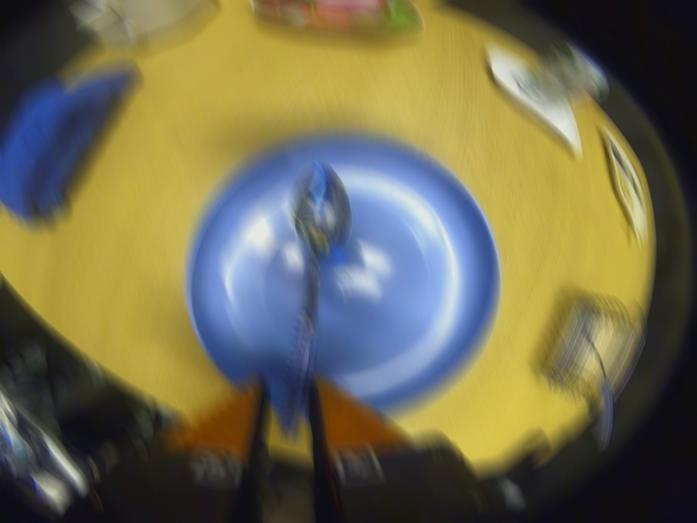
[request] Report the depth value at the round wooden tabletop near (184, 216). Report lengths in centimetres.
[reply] 17.4
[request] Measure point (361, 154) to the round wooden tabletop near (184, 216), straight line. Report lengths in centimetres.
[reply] 13.6
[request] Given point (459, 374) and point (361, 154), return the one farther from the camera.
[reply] point (459, 374)
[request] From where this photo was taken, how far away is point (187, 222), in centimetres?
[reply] 17.4
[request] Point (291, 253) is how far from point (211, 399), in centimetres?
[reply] 15.8
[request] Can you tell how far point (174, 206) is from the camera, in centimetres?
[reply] 17.3
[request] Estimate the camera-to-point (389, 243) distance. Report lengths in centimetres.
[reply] 18.5
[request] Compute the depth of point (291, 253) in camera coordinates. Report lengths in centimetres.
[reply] 17.5
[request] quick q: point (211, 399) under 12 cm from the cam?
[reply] No.
